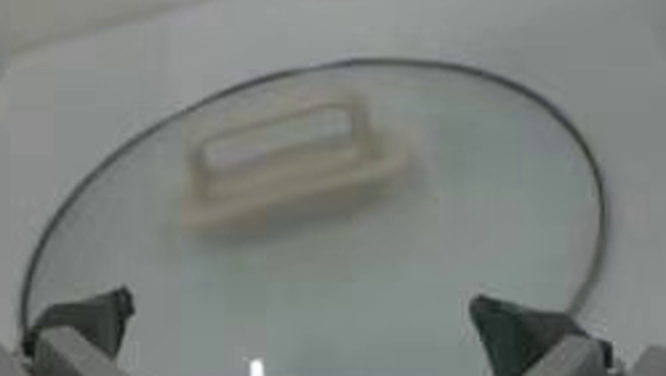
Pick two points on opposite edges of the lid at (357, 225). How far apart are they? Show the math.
Actual size ≈ 28.2 cm
Edge pixels: (49, 225), (606, 225)
Size in the image = 606 - 49 = 557 px
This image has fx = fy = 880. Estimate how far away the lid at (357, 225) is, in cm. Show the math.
Distance = focal length * actual size / size in the image = 880 * 28.2 / 557 = 44.6 cm
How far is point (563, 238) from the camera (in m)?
0.370
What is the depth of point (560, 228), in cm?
37.4
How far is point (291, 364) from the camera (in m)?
0.352
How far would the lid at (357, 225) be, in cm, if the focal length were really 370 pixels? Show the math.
Distance = focal length * actual size / size in the image = 370 * 28.2 / 557 = 18.7 cm
